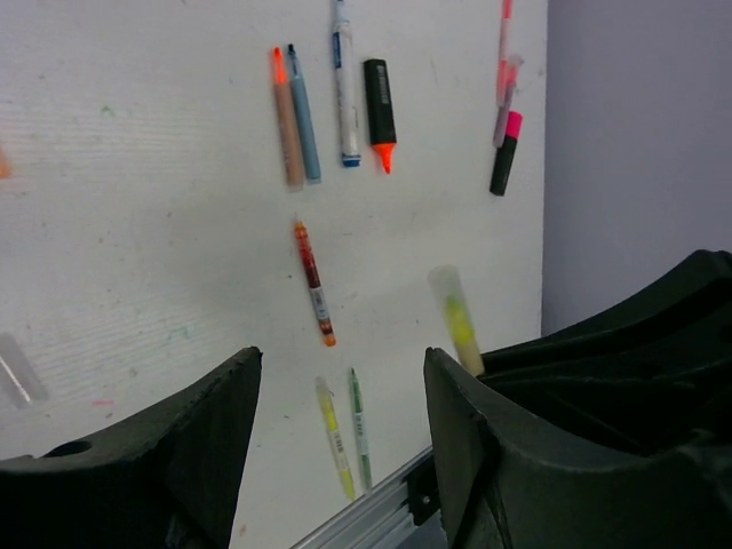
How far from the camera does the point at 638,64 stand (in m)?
0.59

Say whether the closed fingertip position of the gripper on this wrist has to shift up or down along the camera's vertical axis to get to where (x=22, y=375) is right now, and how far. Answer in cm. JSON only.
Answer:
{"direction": "down", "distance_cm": 3.1}

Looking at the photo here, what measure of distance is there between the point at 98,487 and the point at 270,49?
34.0 cm

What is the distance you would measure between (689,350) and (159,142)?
12.09 inches

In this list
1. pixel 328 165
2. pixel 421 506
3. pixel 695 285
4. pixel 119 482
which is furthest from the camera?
pixel 421 506

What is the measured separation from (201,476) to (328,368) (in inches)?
12.69

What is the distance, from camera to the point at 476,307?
576 millimetres

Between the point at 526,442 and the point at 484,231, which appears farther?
the point at 484,231

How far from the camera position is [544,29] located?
0.61 meters

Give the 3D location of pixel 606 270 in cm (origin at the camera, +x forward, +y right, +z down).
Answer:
(68.3, 36.0, -1.2)

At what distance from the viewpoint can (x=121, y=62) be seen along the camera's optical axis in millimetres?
264

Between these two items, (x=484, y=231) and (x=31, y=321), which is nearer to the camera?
(x=31, y=321)

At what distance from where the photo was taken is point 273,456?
37.9 centimetres

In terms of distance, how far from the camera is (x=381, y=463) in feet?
1.57

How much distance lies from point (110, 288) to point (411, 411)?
0.34m

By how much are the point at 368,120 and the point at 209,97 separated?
150 mm

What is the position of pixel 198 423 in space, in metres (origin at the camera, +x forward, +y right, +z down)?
(0.090, -0.035, 0.029)

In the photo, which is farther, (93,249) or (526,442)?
(93,249)

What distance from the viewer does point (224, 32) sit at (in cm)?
30.4

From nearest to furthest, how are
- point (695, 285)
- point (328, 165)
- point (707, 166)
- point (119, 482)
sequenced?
1. point (119, 482)
2. point (695, 285)
3. point (328, 165)
4. point (707, 166)

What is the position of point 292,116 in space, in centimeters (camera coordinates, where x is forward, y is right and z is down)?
(34.3, -6.2, -12.5)

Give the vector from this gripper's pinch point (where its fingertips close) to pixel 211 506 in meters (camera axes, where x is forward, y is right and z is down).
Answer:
(-0.051, -0.027, 0.026)

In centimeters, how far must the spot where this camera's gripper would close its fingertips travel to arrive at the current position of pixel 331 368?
27.2

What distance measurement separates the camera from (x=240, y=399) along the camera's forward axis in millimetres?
121

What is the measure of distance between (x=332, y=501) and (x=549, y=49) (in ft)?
2.22

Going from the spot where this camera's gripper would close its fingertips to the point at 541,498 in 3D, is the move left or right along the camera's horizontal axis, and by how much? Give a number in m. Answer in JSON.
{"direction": "right", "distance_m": 0.029}

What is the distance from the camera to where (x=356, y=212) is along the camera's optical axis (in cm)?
41.0
